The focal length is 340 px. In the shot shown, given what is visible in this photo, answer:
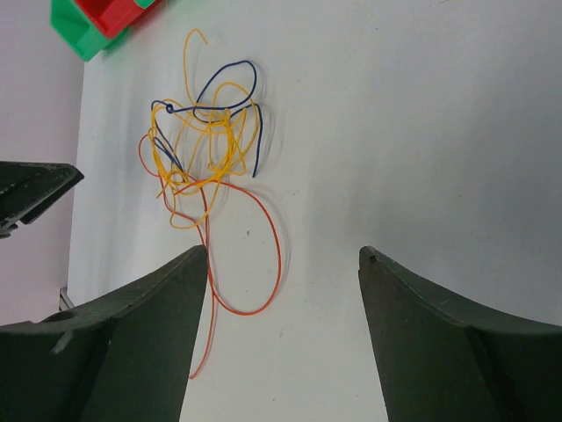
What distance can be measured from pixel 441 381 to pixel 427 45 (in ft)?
0.539

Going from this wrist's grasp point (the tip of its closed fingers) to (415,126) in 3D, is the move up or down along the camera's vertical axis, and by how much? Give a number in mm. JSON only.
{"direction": "up", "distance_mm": 62}

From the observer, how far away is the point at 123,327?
7.3cm

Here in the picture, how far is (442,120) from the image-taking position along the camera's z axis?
0.168 metres

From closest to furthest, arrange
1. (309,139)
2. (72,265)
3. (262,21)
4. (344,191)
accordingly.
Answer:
(344,191) → (309,139) → (262,21) → (72,265)

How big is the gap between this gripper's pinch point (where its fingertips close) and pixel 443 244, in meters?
0.080

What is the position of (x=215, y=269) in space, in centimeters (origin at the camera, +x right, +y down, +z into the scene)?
(-6.2, 5.0, 30.9)

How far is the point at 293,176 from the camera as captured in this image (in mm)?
242

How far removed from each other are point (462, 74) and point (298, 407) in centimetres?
22.3

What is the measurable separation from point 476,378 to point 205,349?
11.64 inches

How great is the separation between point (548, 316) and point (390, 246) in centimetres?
7.4

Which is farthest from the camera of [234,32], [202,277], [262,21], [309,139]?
[234,32]

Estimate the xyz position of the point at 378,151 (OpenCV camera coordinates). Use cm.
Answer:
(5.3, -3.5, 19.3)

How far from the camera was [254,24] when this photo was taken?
0.281 meters

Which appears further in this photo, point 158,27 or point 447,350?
point 158,27

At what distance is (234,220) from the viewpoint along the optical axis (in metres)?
0.291

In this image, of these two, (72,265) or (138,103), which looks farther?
(72,265)

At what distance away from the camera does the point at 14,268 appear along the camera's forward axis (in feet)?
2.235

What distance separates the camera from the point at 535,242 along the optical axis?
13.9cm

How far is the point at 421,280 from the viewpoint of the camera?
0.101 metres

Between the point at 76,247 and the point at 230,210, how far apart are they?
1.707 feet

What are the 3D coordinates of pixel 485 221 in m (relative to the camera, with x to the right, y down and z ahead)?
(0.090, 0.004, 0.153)

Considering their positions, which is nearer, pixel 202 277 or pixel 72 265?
pixel 202 277

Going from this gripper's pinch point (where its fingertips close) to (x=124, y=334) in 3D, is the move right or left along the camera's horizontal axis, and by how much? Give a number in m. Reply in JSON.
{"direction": "left", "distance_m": 0.034}

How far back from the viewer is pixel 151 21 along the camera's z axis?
0.437m

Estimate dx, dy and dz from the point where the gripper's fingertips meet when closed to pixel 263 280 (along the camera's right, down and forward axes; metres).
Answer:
(-0.015, 0.034, 0.112)

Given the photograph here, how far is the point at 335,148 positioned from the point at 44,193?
11.34 inches
